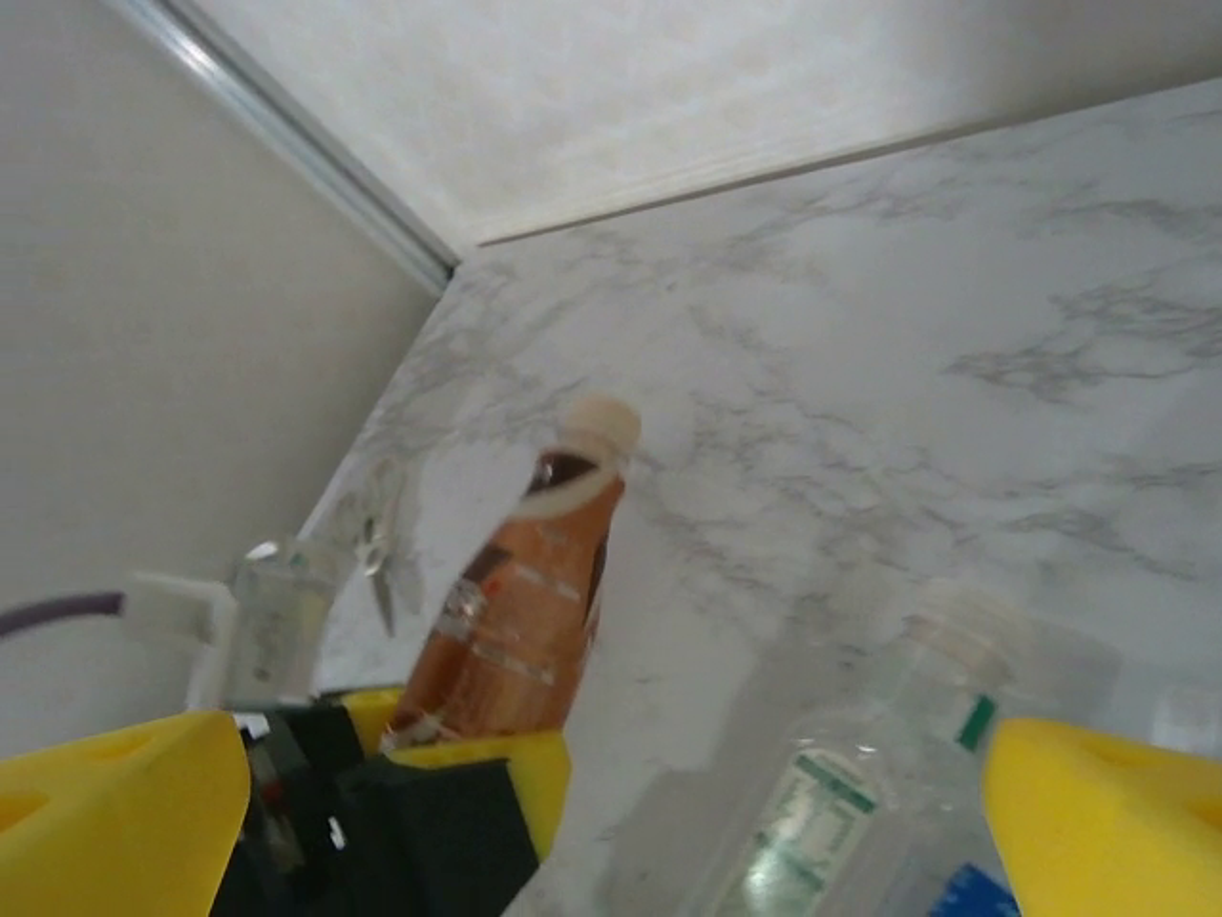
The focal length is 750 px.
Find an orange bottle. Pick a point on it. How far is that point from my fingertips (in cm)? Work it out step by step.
Where the fingertips would meet: at (615, 755), depth: about 9.3 cm
Orange bottle: at (522, 614), depth: about 26.3 cm
Forward = object depth - fingertip depth = 26.3 - 9.3 = 17.0 cm
Right of the fingertips: about -3.2 cm
Down from the fingertips: about 1.6 cm
Straight-line distance = sqrt(forward^2 + right^2 + down^2) = sqrt(17.0^2 + (-3.2)^2 + 1.6^2) = 17.4 cm
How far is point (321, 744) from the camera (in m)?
0.257
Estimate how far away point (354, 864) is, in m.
0.205
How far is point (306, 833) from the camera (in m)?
0.213
